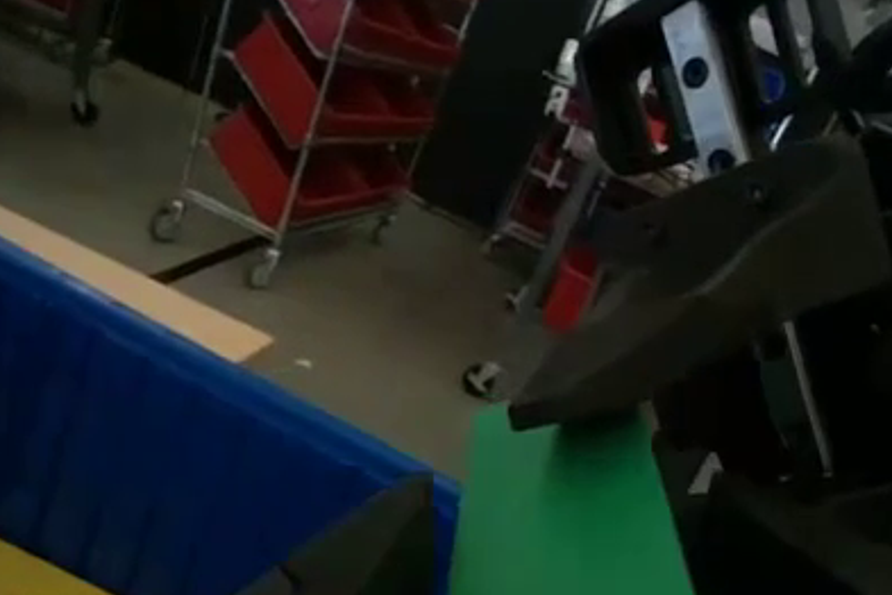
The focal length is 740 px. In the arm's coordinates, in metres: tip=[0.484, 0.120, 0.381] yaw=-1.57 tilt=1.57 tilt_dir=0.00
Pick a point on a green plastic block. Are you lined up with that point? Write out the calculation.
Green plastic block: at (561, 564)
Where the gripper would land if lowered straight down: (579, 504)
Error right in the picture ≈ -0.002 m
Error up in the picture ≈ -0.013 m
Picture right, in the arm's axes = (cos(yaw), sin(yaw)) = (cos(-1.57), sin(-1.57)) = (0.001, -1.000)
Picture up, in the arm's axes = (-sin(yaw), cos(yaw)) = (1.000, 0.001)
Move = error right × picture right + error up × picture up = -0.002 × (0.001, -1.000) + (-0.013) × (1.000, 0.001) = (-0.013, 0.002) m
New position = tip + move = (0.484, 0.120) + (-0.013, 0.002) = (0.471, 0.122) m
Distance to move = √((-0.013)² + 0.002²) = 0.013 m
Lined up (within 0.02 m)? 0.013 < 0.02, so yes
